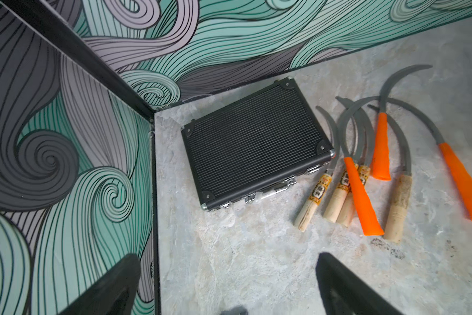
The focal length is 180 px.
Sideways adjustment for the black case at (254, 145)? Answer in centimeters. Use signs: + is right.
6.1
Measured only along the gripper's pointing direction, how far away from the fingertips is the black case? Answer in centimeters.
30.4
